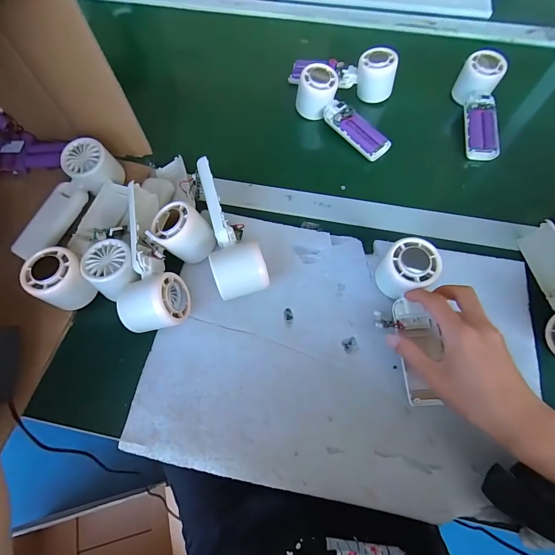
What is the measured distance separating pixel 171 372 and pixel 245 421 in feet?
0.306

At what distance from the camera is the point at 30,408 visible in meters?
0.336

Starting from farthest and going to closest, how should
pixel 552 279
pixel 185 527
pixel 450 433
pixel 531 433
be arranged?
pixel 185 527 > pixel 552 279 > pixel 450 433 > pixel 531 433

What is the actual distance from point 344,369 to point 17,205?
0.484 metres

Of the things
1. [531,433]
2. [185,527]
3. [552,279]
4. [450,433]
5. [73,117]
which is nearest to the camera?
[531,433]

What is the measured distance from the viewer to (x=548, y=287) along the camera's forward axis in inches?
14.31

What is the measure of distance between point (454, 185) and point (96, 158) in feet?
3.024

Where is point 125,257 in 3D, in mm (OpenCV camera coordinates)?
(-165, -21, 347)

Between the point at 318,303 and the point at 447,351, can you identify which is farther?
the point at 318,303

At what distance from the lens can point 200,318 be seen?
14.18 inches

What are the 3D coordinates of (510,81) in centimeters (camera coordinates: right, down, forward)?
(48.0, -40.4, 66.1)

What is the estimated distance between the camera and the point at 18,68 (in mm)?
374

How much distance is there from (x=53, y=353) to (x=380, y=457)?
1.181ft

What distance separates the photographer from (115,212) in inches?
15.98

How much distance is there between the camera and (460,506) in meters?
0.290

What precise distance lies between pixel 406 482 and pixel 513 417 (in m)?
0.114

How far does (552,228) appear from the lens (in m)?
0.366

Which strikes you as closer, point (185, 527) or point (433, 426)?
point (433, 426)

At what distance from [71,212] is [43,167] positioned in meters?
0.126

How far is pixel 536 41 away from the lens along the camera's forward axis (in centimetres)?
58.3

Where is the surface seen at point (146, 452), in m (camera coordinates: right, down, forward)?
(-0.129, 0.173, 0.316)

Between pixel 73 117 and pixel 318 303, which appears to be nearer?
pixel 318 303

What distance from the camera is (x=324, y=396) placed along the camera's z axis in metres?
0.328
